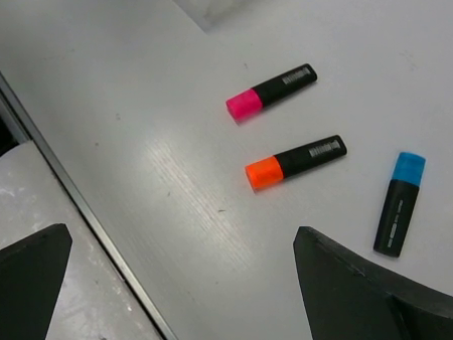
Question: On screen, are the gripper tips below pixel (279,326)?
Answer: no

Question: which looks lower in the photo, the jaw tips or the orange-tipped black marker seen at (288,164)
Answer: the jaw tips

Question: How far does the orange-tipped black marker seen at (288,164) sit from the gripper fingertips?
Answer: approximately 27.3 centimetres

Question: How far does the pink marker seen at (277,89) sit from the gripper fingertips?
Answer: approximately 32.3 centimetres

